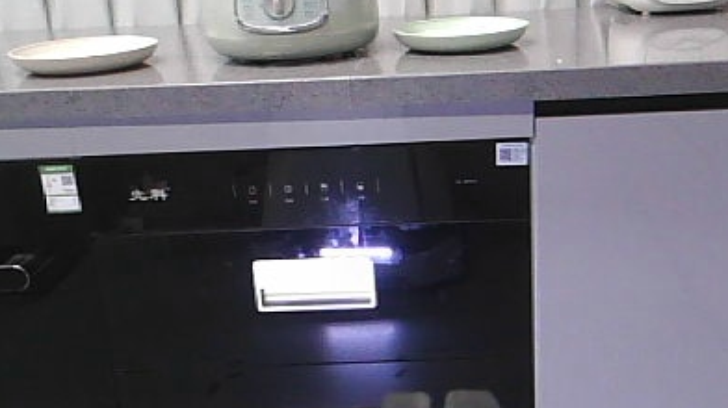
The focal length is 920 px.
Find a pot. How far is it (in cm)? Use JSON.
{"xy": [268, 10], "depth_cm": 119.1}
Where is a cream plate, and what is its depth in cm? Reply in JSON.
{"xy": [82, 51], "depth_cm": 134.0}
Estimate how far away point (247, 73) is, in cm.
119.8
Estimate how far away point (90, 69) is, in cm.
122.5
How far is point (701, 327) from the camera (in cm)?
125.5
